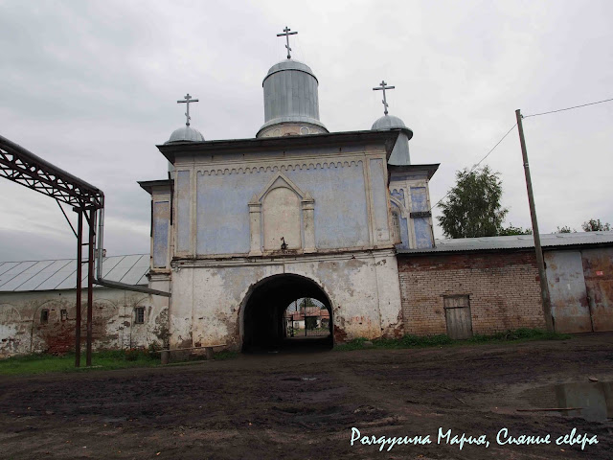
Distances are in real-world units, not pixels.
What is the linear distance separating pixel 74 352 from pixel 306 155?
38.4 ft

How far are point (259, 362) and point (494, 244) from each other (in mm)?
10224

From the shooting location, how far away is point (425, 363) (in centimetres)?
1070

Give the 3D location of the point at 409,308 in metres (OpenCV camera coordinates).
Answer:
(3.46, 2.63, 14.79)

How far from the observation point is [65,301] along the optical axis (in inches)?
698

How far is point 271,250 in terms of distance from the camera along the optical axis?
1551 centimetres

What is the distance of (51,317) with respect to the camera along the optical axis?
17.5m

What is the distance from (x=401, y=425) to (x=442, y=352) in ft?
24.7

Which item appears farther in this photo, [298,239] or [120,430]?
[298,239]

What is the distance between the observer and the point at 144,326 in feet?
55.6

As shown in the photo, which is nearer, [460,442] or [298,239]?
[460,442]

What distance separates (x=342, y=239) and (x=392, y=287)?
2.39 m

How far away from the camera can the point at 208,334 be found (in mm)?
14938

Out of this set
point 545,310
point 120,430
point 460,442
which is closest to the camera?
point 460,442

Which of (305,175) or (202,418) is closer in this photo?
(202,418)

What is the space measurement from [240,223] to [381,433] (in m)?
11.5

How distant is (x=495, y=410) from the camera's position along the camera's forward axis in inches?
235

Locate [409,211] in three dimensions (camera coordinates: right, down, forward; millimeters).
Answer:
(4800, -871, 20500)

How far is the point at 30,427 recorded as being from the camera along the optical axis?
20.4 ft

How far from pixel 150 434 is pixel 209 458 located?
143 centimetres

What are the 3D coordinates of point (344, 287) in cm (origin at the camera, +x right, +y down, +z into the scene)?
(129, 198, 1499)

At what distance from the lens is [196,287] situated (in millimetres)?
15266

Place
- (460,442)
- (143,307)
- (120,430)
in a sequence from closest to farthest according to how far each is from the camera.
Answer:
(460,442) < (120,430) < (143,307)
